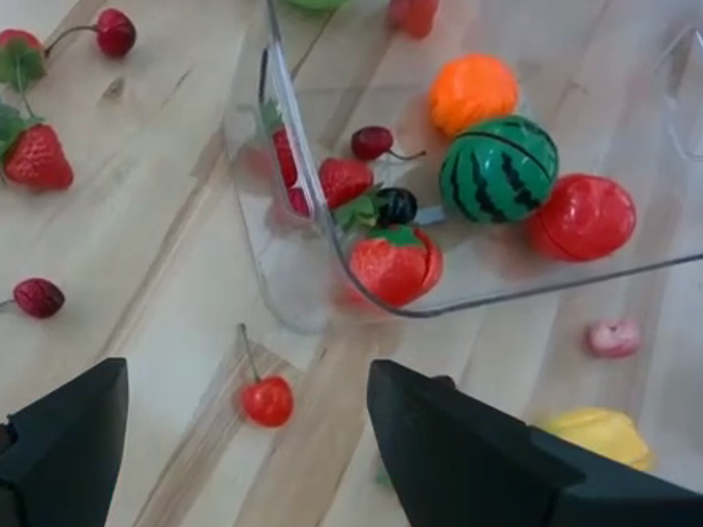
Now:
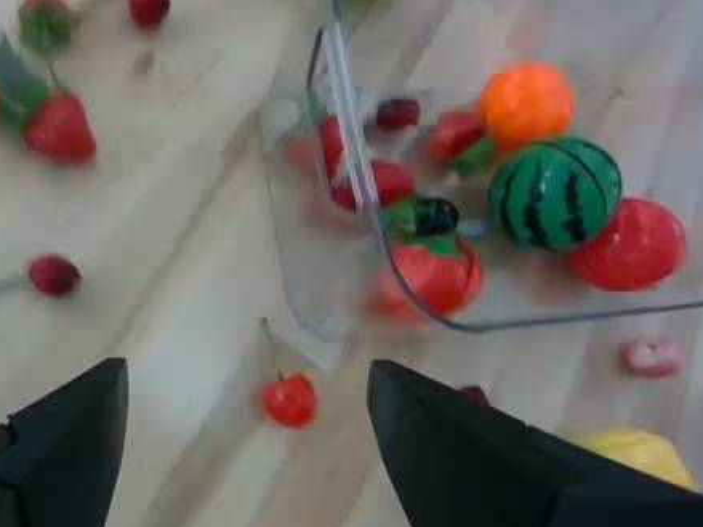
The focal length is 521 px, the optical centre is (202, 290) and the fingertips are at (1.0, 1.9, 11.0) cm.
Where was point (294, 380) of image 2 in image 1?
[271, 382]
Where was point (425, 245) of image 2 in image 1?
[385, 237]
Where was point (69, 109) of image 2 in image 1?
[45, 140]
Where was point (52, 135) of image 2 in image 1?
[28, 166]
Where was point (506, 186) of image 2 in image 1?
[453, 170]
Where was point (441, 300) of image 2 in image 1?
[400, 290]
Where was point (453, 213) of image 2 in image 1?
[412, 202]
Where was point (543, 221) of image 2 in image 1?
[494, 200]
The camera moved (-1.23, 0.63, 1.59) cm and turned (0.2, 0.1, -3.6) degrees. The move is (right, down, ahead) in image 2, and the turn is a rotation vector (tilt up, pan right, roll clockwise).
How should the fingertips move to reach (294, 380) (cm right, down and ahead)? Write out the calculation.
In image 1: (271, 382)
Lens distortion: small
With the camera's turn undone = (271, 382) rotated by (-0.2, -0.1, 3.6) degrees = (264, 388)
Disparity in x = 264 − 294 = -30 px
Pixels from centre = 264 − 202 = 62 px
Depth = (focal length × move right − pixels from centre × move ahead) ÷ disparity = (521 × (-1.23) − 62 × 1.59) ÷ (-30) = (-640.83 − 98.58) ÷ (-30) = -739.41 ÷ (-30) = 24.6 cm
Right of the camera = (x − centre x) × depth ÷ focal length = (294 − 202) × 24.6 ÷ 521 = 4.3 cm
Down from the camera = (y − centre y) × depth ÷ focal length = (380 − 290) × 24.6 ÷ 521 = 4.2 cm
From the fingertips = (right, down, depth) − fingertips = (4.3, 4.2, 24.6) − (1.0, 1.9, 11.0) = (3.3, 2.3, 13.6) cm
Between the fingers? no
